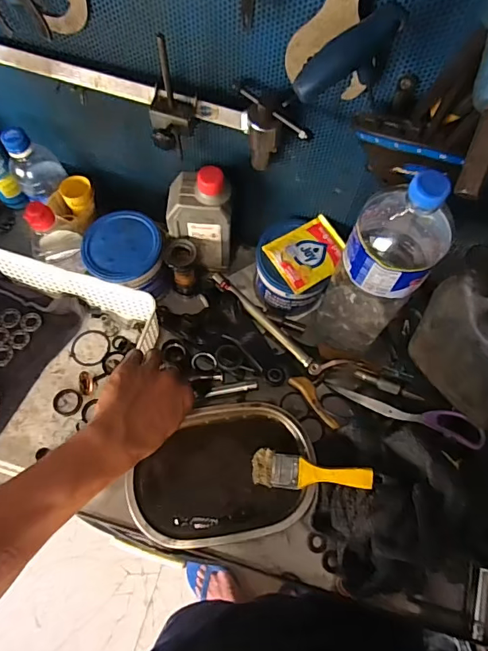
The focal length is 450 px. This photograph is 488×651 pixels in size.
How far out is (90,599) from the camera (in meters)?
1.236

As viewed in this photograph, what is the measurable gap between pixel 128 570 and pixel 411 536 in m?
1.043

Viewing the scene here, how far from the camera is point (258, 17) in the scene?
0.396 m

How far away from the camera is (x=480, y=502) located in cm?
50.9

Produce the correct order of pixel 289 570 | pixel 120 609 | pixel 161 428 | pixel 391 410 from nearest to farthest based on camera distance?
pixel 161 428 → pixel 289 570 → pixel 391 410 → pixel 120 609

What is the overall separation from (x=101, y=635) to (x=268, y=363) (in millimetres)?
1068

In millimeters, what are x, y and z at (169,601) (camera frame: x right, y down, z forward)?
(-202, 744, 1213)

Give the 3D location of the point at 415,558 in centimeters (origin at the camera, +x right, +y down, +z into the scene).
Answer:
(17.7, 24.0, 46.5)

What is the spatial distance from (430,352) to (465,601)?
0.283 metres

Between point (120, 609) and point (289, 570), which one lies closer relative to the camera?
point (289, 570)

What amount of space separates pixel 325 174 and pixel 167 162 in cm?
21.0

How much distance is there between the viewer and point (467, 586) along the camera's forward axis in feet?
1.683

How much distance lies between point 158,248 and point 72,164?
19.2cm

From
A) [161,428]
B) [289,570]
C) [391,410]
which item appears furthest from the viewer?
[391,410]

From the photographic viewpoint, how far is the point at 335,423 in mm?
577

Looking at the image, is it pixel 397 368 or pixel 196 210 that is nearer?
pixel 196 210

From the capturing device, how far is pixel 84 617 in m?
1.216

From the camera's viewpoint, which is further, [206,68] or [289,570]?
[289,570]

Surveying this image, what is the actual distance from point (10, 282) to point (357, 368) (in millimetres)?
495

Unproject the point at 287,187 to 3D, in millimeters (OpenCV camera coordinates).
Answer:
(56, -176, 574)

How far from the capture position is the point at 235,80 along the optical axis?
0.451 metres

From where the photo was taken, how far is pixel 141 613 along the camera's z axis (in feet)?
3.962

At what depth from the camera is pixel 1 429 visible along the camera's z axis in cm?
56.5
